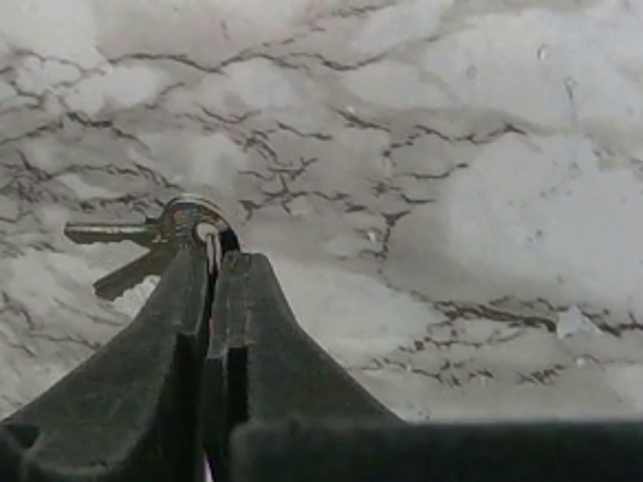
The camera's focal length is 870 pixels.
Operator: Which is at less depth: the spot at <439, 311> or the spot at <42, 443>?
(A) the spot at <42, 443>
(B) the spot at <439, 311>
Robot: A
Operator: Which is at less depth: the spot at <419, 161> or the spot at <20, 373>?
(A) the spot at <20, 373>
(B) the spot at <419, 161>
Robot: B
Operator: Taking depth into account, what's the distance between the spot at <423, 364> and the spot at <42, 443>?
(A) 38.3 centimeters
(B) 17.9 centimeters
Robot: B
Operator: what is distance between the spot at <133, 225> and the spot at <20, 373>
(A) 3.2 centimeters
(B) 6.9 centimeters
(C) 14.8 centimeters
Robot: B
Operator: How far from the camera would you say the spot at <133, 225> is?
(A) 135.3 centimeters
(B) 77.6 centimeters
(C) 44.5 centimeters
(D) 25.5 centimeters
Robot: D
Operator: What depth does the camera see the spot at <109, 309> at?
(A) 57.2 centimeters
(B) 39.3 centimeters
(C) 18.5 centimeters
(D) 26.9 centimeters
Robot: D
